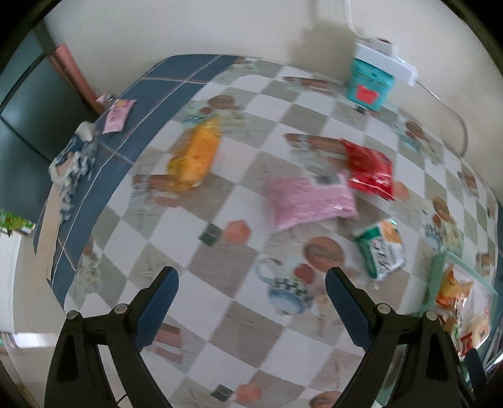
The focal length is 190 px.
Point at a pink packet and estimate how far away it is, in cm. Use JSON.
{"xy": [310, 202], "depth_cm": 19.0}
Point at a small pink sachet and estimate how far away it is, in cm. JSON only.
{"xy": [118, 115], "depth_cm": 28.8}
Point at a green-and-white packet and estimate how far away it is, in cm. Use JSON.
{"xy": [382, 249], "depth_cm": 17.3}
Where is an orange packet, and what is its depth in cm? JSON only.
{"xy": [196, 158], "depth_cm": 20.8}
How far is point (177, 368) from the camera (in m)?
0.17
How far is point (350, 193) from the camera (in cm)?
19.5
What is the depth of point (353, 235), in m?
0.21
